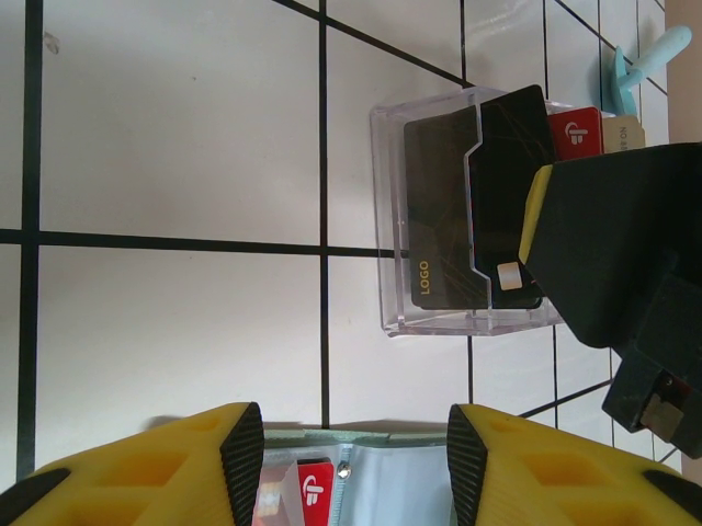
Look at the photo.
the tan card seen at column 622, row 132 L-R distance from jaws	5.2 inches to the right
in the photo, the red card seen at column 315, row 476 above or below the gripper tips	below
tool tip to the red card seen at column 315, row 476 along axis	1.6 inches
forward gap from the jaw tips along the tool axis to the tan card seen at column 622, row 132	5.9 inches
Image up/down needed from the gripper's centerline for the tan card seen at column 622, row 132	up
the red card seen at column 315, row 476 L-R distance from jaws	0.6 inches to the left
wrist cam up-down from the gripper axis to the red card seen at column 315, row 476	2.8 inches down
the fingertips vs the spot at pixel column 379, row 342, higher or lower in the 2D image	lower
